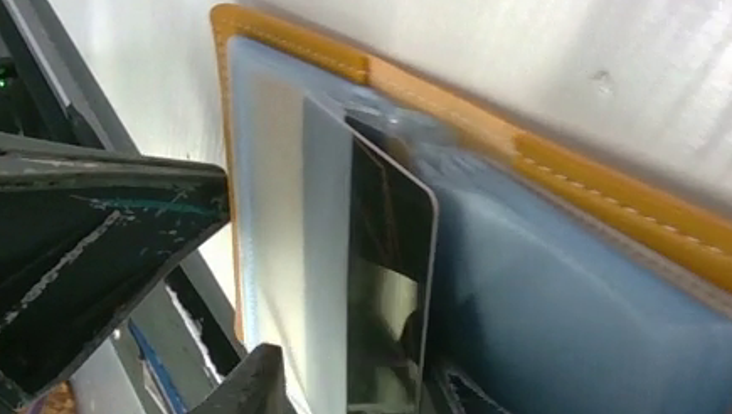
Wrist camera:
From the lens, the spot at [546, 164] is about 11.0 cm away.
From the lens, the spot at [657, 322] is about 8.6 cm away.
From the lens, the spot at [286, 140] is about 15.4 cm away.
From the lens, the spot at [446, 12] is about 12.6 cm away.
